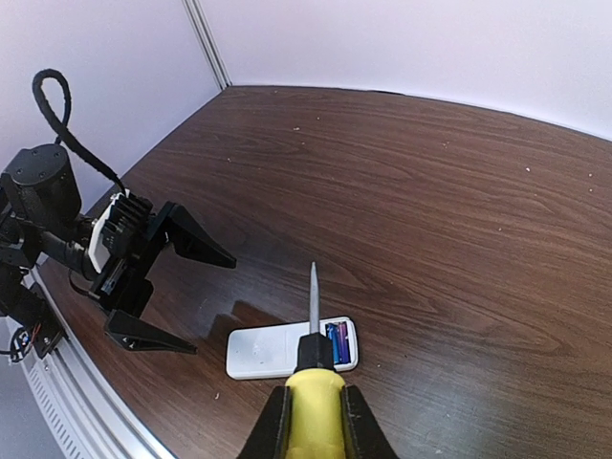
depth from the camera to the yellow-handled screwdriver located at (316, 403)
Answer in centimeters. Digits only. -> 7.9
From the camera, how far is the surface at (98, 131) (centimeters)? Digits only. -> 61.9
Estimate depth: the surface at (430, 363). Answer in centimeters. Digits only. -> 27.6
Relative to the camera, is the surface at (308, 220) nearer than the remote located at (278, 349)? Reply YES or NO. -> NO
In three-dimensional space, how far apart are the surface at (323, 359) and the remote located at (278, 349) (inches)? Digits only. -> 8.9
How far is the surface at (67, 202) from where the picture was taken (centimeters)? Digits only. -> 22.7
